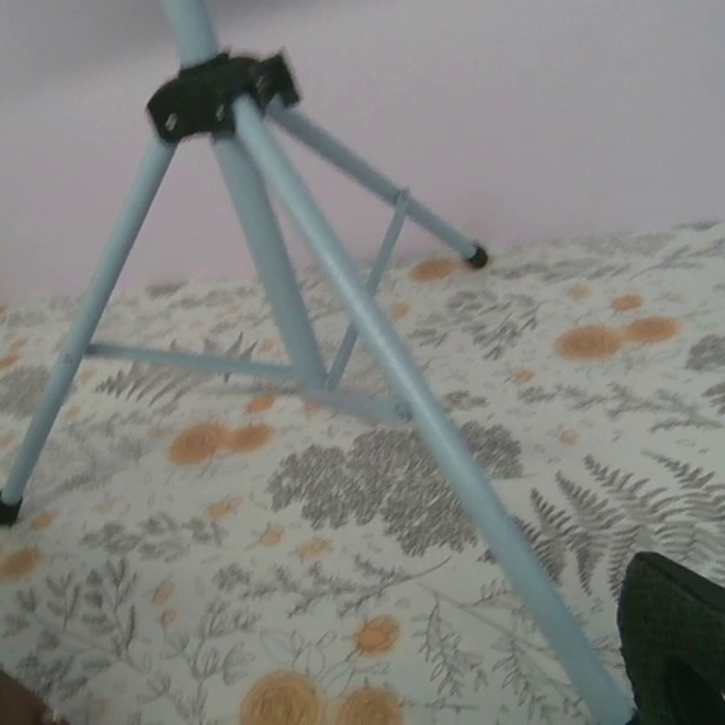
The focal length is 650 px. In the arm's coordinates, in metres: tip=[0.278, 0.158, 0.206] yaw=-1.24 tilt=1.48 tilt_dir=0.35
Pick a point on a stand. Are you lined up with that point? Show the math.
Stand: pixel (231, 91)
Where the gripper would land if lowered straight down: below the picture
Gap right in the picture ≈ -0.019 m
Gap up in the picture ≈ 0.236 m
Picture right, in the arm's axes = (cos(yaw), sin(yaw)) = (cos(-1.24), sin(-1.24)) = (0.325, -0.946)
Picture up, in the arm's axes = (-sin(yaw), cos(yaw)) = (0.946, 0.325)
Move = gap right × picture right + gap up × picture up = -0.019 × (0.325, -0.946) + 0.236 × (0.946, 0.325) = (0.217, 0.095) m
New position = tip + move = (0.278, 0.158) + (0.217, 0.095) = (0.495, 0.253) m
Length of the move = √(0.217² + 0.095²) = 0.237 m
Lined up (within 0.02 m)? 0.237 ≥ 0.02, so no
